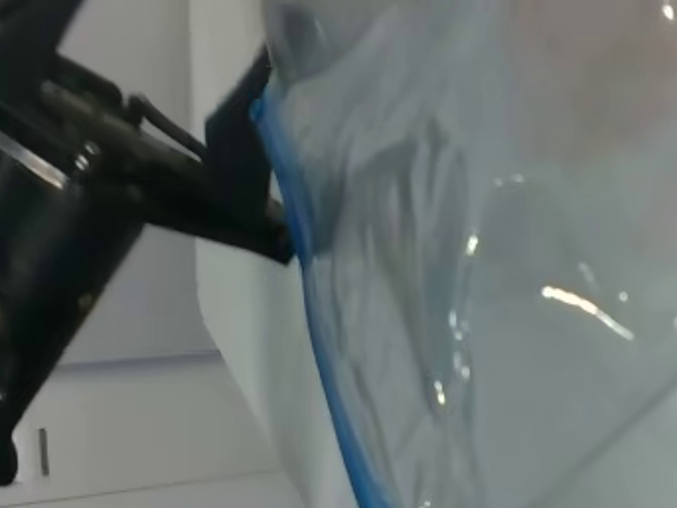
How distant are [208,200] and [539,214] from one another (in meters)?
0.127

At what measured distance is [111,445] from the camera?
60.46 inches

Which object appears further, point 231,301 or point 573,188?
point 231,301

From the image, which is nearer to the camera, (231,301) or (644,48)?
(644,48)

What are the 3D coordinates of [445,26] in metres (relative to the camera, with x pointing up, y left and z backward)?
(0.074, -0.035, -0.393)

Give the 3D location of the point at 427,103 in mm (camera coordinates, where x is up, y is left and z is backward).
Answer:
(50, -30, -402)

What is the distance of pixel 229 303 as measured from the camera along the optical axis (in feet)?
2.450

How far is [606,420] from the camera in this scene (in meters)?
0.310

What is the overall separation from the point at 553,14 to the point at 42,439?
4.229 feet

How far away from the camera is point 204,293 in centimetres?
83.2

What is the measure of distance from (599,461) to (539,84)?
108 millimetres

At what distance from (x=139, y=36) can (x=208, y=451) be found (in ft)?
2.776

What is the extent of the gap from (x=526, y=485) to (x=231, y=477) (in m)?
1.282

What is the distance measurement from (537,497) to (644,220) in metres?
0.099

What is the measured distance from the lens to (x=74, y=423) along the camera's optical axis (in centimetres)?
151.0

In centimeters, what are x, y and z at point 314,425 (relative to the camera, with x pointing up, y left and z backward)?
(-8.4, 1.2, -57.7)

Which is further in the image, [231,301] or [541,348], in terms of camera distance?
[231,301]

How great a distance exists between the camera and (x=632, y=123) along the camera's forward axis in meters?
0.294

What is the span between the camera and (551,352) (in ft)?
1.106

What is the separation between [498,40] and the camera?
14.18 inches

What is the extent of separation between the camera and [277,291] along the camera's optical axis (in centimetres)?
62.4
